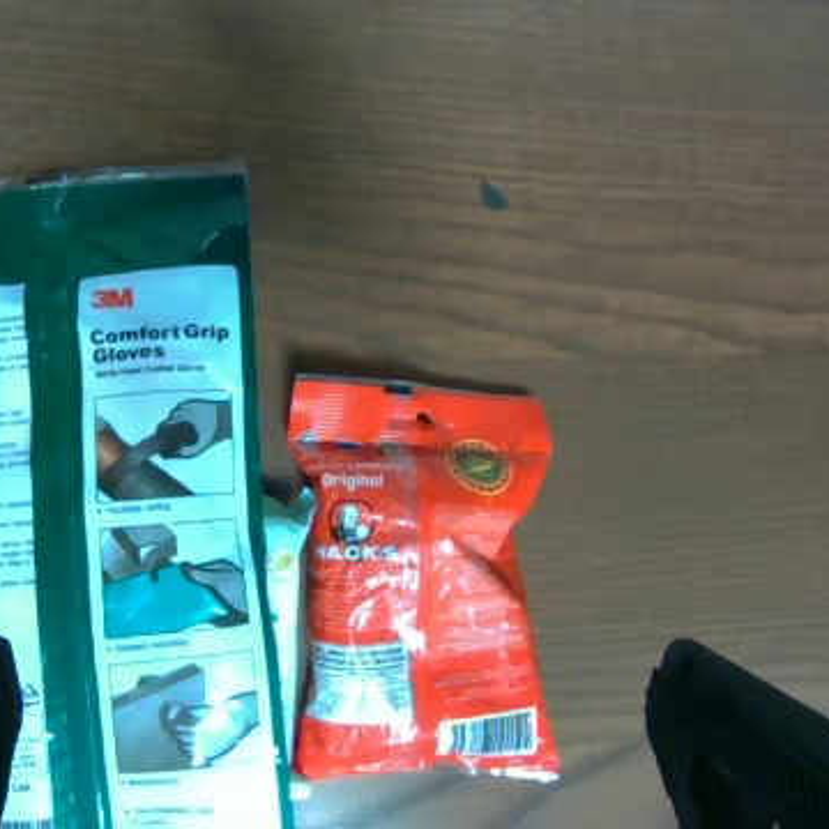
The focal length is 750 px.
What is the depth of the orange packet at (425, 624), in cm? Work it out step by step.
Physical span ≈ 15.3 cm
Edge pixels: (420, 385), (428, 765)
Span in pixels = √((428 − 420)² + (765 − 385)²) = 380 px
Depth = focal length × physical span ÷ span in pixels = 750 × 15.3 ÷ 380 = 30.2 cm
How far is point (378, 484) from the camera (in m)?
0.296
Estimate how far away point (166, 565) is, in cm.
26.5
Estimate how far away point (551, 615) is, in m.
0.339
